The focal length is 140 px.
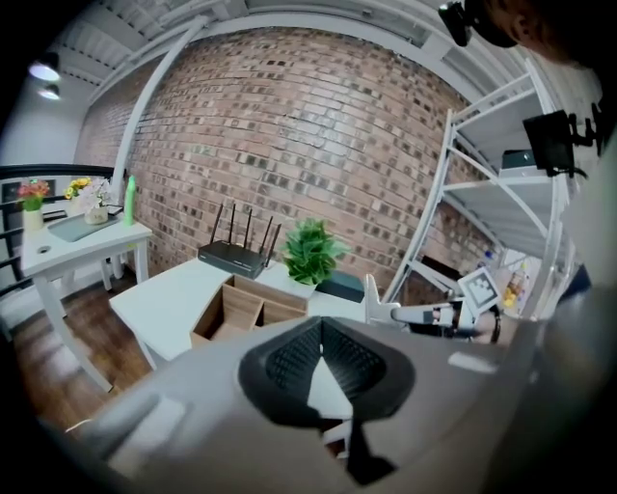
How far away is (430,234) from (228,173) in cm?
113.8

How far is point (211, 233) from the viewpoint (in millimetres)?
719

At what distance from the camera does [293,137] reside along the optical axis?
60.4cm

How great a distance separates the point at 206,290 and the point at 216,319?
14.7 centimetres

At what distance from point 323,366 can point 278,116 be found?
0.998 metres

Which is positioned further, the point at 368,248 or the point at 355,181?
the point at 368,248

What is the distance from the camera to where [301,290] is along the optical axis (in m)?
0.441

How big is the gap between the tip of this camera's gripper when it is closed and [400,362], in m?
0.073

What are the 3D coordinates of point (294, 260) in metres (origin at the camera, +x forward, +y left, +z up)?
(0.436, 0.053, -0.042)

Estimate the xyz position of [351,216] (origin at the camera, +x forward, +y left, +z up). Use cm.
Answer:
(67.8, -18.9, 14.2)

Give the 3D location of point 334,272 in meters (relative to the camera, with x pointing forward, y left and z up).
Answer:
(0.693, -0.106, -0.129)

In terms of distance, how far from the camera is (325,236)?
1.329 ft

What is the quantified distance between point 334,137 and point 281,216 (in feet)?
1.519

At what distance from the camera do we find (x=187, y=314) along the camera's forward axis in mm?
264

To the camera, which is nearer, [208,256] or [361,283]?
[208,256]

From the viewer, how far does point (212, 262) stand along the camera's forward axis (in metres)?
0.480

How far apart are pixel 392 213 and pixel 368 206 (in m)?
0.133

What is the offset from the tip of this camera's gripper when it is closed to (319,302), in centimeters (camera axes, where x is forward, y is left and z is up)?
(42.0, -2.0, -16.1)

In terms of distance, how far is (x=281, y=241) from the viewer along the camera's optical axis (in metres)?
0.716

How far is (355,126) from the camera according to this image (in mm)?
580

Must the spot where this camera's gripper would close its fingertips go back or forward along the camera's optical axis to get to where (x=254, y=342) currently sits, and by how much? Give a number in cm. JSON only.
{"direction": "back", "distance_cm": 4.7}

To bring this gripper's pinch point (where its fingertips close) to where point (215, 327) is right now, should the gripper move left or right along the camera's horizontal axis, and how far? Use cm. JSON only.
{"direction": "left", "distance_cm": 21.9}

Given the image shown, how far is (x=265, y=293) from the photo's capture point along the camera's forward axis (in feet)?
1.089

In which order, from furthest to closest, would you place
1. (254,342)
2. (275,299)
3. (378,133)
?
(378,133) > (275,299) > (254,342)

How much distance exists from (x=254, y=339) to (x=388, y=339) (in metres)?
0.069

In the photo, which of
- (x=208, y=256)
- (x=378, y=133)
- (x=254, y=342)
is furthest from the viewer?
(x=378, y=133)

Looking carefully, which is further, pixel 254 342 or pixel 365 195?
pixel 365 195
